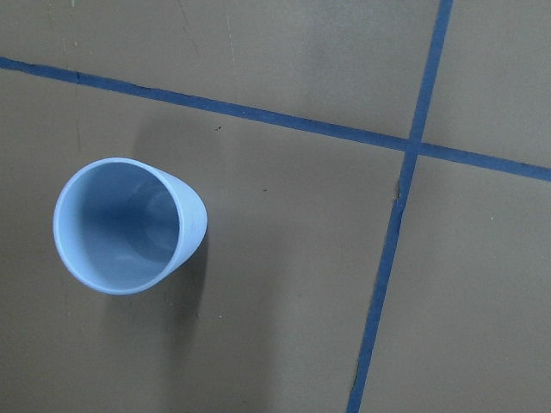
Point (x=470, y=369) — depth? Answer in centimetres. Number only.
31.5
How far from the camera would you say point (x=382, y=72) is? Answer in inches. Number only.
12.6
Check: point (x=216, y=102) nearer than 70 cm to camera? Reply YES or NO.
YES
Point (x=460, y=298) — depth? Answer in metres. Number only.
0.315
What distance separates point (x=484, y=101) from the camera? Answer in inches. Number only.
12.4
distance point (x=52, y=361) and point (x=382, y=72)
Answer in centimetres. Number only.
36.7
